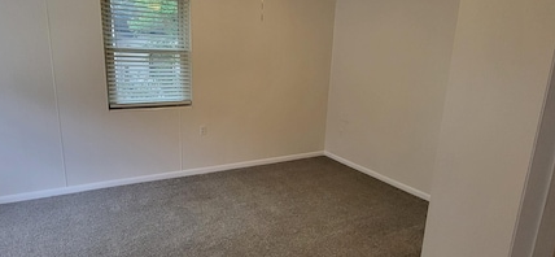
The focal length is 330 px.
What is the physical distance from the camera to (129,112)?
3.35 m

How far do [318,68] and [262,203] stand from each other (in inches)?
84.3

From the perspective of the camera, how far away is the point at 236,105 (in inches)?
157

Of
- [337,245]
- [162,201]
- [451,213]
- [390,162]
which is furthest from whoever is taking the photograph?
[390,162]

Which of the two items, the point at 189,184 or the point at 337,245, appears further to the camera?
the point at 189,184

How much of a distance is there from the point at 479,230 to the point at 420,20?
8.27 feet

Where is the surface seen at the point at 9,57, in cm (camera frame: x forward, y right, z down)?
(274, -229, -60)

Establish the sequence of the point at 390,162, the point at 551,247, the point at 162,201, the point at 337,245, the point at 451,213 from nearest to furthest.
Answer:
the point at 551,247 → the point at 451,213 → the point at 337,245 → the point at 162,201 → the point at 390,162

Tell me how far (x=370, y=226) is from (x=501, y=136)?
168 cm

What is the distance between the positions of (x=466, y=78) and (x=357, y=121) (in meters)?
2.81

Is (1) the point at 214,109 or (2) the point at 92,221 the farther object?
(1) the point at 214,109

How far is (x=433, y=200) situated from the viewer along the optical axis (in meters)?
1.64

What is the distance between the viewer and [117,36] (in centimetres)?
318

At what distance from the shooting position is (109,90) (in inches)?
127

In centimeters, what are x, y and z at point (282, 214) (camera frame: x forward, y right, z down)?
(294, 4, 78)

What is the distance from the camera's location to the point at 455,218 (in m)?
1.54

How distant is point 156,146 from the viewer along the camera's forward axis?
3.56 m

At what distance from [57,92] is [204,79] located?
4.65 feet

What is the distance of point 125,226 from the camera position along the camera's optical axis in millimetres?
2626

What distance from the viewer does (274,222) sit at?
280 centimetres

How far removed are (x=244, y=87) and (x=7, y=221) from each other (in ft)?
8.57

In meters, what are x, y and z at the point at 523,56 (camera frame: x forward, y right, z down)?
(1.25, 0.90, -0.26)

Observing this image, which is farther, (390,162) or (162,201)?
(390,162)
